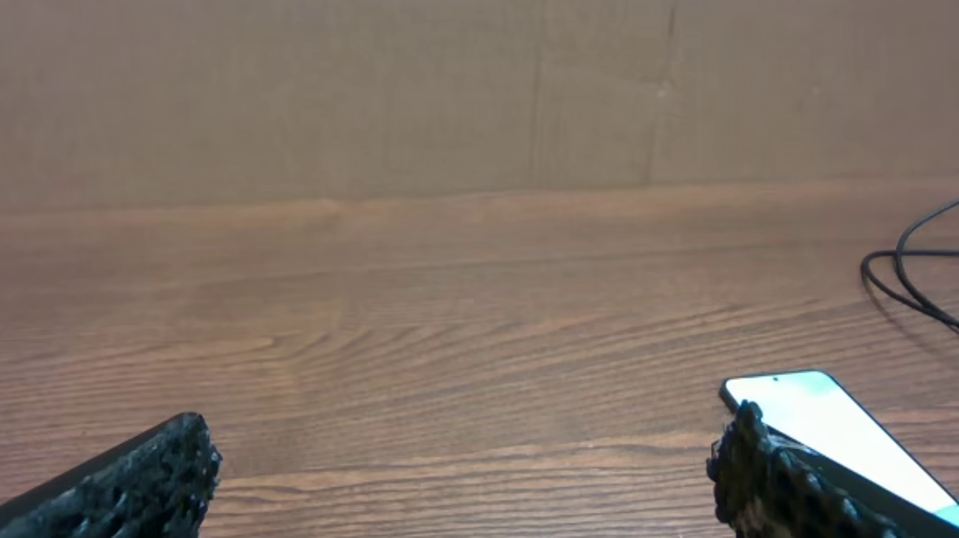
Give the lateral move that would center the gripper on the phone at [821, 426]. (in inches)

right by 8.0

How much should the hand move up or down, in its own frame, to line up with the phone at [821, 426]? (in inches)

down by 6.2

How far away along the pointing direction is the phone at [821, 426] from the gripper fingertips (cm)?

16.6

